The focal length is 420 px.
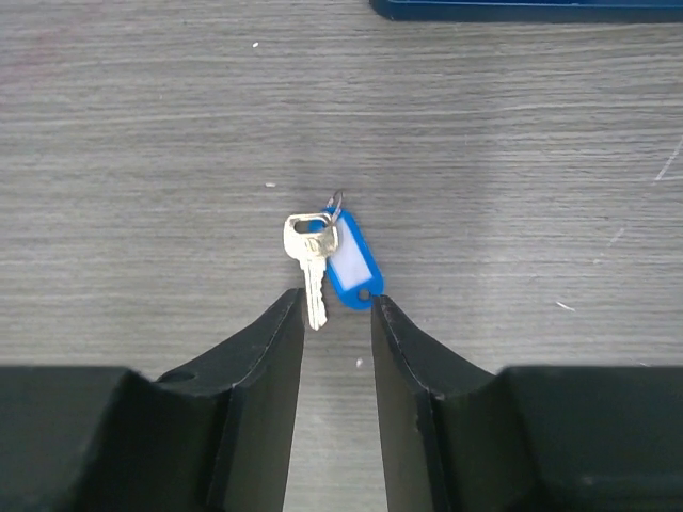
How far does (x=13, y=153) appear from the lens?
0.646ft

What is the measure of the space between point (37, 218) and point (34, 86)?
6.2cm

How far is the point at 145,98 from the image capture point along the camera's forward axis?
0.193m

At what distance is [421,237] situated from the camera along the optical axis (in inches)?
7.38

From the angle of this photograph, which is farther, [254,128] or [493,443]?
[254,128]

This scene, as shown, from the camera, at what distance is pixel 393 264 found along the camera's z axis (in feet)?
0.618

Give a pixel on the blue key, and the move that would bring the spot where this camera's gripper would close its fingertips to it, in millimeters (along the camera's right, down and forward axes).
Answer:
(349, 262), offset (6, -15, 37)

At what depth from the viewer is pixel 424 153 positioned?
0.186 m

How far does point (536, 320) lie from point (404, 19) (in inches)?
5.73

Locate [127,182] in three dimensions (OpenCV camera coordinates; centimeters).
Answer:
(-10.1, -3.4, 19.4)

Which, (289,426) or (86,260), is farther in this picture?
(86,260)

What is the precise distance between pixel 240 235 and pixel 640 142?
7.16 inches

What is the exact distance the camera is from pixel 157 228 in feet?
0.637

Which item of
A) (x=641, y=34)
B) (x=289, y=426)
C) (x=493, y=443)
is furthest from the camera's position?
(x=641, y=34)

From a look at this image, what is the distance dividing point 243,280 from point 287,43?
0.109m

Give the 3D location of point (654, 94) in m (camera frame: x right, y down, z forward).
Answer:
(0.135, -0.070, 0.179)

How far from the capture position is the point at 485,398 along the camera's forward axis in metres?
0.040

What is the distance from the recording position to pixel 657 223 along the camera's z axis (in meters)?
0.181
